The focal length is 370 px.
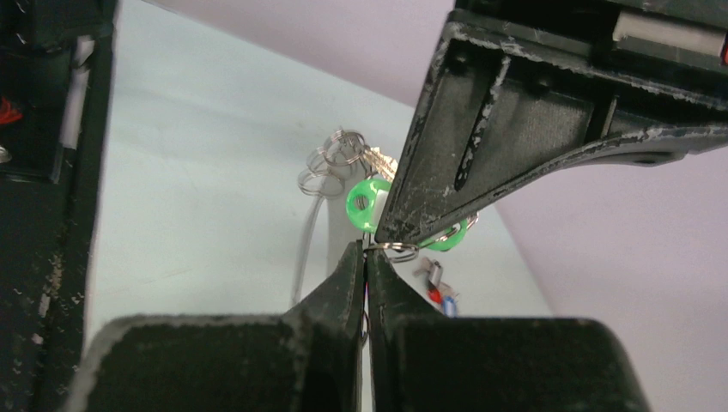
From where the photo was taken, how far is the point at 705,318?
533mm

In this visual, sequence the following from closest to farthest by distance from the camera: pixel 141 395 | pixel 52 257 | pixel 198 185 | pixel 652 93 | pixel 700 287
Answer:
1. pixel 141 395
2. pixel 652 93
3. pixel 52 257
4. pixel 198 185
5. pixel 700 287

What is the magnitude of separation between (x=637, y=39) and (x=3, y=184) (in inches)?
15.97

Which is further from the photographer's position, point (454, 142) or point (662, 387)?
point (662, 387)

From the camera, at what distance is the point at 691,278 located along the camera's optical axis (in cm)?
54.9

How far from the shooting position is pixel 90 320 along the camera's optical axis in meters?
0.273

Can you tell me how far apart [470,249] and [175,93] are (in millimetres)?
505

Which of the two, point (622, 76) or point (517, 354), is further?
point (622, 76)

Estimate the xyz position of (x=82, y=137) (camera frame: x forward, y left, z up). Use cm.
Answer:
(34.9, 27.2, 6.7)

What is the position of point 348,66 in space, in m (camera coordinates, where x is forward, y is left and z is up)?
(0.789, 0.040, 0.302)

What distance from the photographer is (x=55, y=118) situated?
33.3 centimetres

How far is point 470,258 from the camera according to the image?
631 mm

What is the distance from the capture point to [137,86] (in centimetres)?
42.0

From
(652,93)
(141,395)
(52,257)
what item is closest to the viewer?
(141,395)

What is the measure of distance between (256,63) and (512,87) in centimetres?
53.5

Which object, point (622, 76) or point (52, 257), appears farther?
point (52, 257)

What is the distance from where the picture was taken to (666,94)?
112mm

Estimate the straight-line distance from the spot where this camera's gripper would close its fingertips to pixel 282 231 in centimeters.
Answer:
29.3

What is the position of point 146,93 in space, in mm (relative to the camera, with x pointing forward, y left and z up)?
(421, 254, 131)

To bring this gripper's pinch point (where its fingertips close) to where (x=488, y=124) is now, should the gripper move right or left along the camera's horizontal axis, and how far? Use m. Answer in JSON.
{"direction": "right", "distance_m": 0.045}

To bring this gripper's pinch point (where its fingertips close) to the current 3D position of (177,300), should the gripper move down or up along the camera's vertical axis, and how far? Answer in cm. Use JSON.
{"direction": "down", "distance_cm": 6.3}

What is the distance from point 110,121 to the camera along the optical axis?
1.229 feet

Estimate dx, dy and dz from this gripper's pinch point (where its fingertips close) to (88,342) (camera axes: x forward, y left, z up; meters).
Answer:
(0.123, 0.207, -0.083)

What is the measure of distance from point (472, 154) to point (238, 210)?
32.7cm

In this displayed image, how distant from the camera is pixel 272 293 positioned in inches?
14.72

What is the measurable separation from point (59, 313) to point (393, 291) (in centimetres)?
29.2

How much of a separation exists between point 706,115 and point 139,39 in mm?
558
